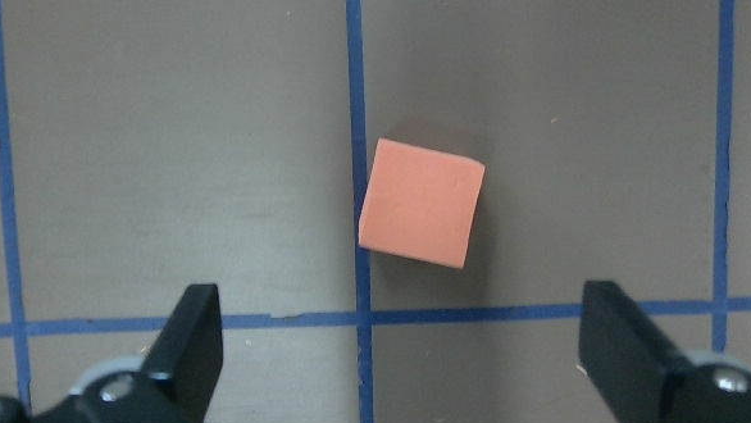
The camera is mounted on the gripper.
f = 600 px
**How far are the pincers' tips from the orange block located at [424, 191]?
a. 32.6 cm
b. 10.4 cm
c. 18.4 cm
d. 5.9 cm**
c.

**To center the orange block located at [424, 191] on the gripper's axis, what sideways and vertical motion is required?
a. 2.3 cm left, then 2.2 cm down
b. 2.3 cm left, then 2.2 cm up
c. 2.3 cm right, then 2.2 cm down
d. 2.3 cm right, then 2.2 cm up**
c.

